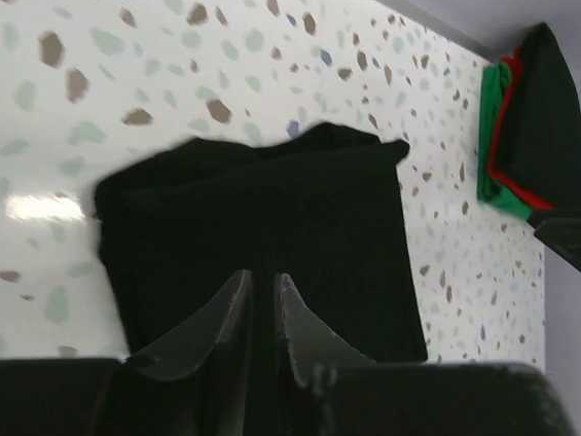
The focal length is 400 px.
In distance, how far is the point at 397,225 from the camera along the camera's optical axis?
1.362 ft

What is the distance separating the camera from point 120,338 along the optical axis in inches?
9.94

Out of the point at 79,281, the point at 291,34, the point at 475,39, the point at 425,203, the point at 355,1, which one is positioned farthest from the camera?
the point at 475,39

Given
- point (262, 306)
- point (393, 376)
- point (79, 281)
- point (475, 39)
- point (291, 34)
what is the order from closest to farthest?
point (393, 376) < point (79, 281) < point (262, 306) < point (291, 34) < point (475, 39)

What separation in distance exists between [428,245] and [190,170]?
30.1cm

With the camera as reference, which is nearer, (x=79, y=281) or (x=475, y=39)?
(x=79, y=281)

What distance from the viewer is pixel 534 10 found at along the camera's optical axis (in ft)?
1.657

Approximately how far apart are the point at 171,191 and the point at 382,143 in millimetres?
230

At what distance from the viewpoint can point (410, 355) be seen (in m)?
0.427

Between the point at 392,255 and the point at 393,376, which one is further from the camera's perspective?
the point at 392,255

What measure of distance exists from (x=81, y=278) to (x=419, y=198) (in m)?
0.349

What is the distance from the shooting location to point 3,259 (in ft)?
0.704

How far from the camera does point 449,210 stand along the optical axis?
49.2cm

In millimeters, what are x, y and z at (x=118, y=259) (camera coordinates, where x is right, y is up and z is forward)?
(-107, -26, 248)

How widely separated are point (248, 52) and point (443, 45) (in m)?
0.294

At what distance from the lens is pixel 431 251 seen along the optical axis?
466mm

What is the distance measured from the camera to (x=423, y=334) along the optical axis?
1.456ft

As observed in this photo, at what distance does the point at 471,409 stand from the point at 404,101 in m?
0.444

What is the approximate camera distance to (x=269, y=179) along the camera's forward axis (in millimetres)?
312

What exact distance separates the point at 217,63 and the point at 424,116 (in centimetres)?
26.5

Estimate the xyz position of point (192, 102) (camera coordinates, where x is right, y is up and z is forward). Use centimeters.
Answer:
(-7.0, 8.3, 28.5)

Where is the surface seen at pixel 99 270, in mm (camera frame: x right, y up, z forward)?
(-118, -33, 245)

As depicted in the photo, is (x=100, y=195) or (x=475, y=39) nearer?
(x=100, y=195)
